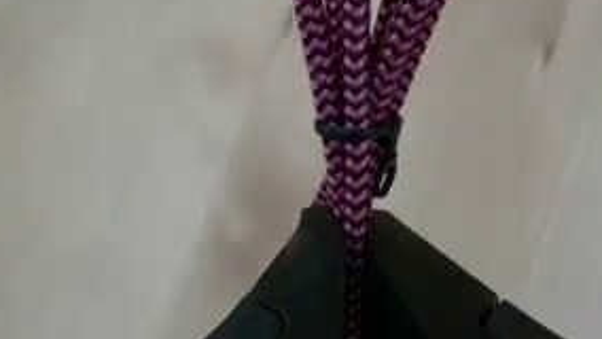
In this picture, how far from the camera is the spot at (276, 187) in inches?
~8.7 inches
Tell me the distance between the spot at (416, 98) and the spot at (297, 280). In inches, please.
~6.3 inches
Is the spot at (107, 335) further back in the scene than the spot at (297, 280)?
yep
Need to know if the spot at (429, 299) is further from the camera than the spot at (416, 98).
nope
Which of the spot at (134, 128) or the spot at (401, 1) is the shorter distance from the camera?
the spot at (401, 1)
